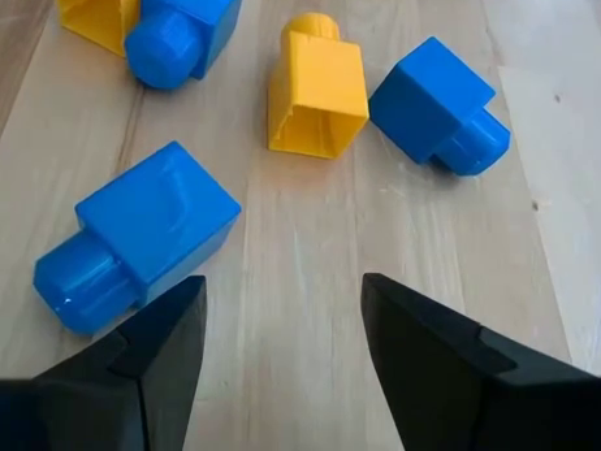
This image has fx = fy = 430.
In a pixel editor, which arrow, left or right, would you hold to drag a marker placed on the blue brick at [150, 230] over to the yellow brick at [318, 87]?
Right.

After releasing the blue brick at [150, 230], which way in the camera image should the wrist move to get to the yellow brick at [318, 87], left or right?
Right.

